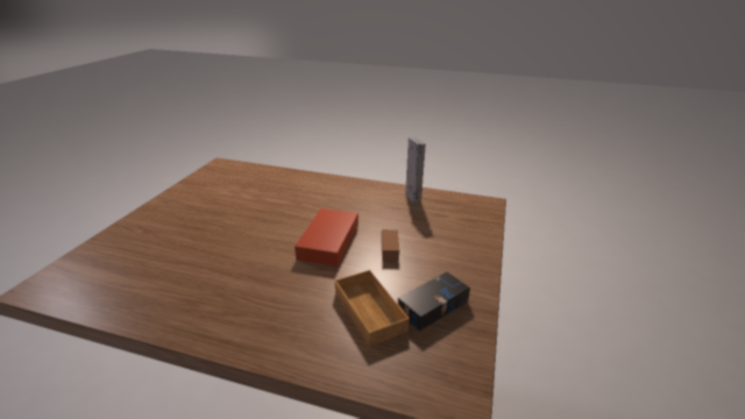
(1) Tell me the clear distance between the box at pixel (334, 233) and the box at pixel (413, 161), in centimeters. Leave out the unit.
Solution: 14.4
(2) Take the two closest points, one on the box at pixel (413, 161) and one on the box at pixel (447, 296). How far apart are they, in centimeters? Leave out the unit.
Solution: 26.0
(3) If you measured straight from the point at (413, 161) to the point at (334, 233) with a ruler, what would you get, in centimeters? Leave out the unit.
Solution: 23.4
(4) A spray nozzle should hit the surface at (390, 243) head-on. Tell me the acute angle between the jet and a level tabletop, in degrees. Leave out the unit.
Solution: 90
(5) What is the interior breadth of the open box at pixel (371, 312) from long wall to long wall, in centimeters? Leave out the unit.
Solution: 5.6
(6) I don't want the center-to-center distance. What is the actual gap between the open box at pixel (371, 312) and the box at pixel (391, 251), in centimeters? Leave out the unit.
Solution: 5.7
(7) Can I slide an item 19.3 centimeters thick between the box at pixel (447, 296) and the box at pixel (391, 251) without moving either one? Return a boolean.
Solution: False
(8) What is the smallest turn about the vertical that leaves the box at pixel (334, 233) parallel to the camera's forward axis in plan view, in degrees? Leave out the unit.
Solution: 13
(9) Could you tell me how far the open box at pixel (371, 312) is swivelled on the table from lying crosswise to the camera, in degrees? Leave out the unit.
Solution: 63
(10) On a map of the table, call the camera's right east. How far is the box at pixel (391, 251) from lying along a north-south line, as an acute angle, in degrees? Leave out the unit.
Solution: 0
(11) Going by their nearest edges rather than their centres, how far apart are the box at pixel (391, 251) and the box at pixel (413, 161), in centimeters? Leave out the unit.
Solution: 14.0
